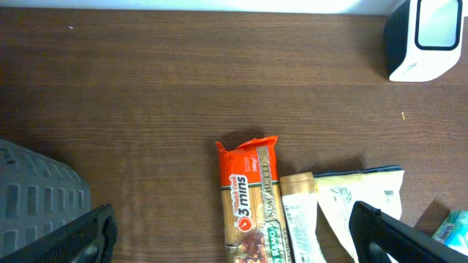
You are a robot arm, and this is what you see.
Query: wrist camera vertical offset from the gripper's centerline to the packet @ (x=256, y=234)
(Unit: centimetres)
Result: Down: 18.6 centimetres.
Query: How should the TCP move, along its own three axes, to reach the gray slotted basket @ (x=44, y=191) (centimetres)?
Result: Left: 18.8 centimetres / down: 8.3 centimetres / forward: 11.2 centimetres.
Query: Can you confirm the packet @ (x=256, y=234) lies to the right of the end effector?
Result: Yes.
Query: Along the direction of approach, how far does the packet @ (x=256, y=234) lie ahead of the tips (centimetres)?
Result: About 15.0 centimetres.
